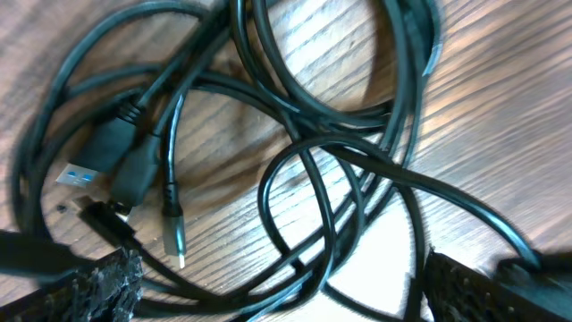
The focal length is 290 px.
(1) For a straight-on approach to the plug located at (139,165), what lateral and vertical repositioning does the gripper need first, in millimeters?
Solution: 65 left, 14 up
(2) What's the approach distance from the fingertips to the plug located at (139,165), in millimeters?
Solution: 44
